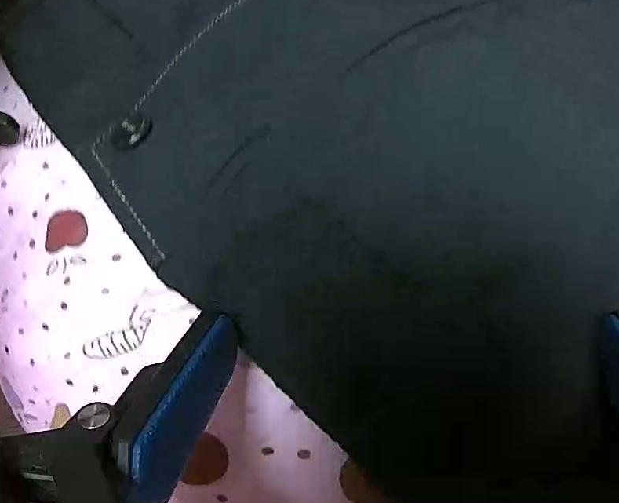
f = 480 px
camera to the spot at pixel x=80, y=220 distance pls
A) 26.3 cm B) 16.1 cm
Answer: B) 16.1 cm
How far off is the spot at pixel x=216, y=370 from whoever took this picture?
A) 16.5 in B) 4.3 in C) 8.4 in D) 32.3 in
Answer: B) 4.3 in
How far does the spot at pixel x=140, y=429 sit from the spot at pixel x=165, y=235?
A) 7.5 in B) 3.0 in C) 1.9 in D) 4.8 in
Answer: B) 3.0 in
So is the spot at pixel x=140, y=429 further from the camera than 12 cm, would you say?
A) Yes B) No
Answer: B) No
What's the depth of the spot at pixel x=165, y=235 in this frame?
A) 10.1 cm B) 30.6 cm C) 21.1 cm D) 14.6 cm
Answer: D) 14.6 cm
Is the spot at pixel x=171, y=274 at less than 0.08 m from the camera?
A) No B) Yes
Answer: A) No
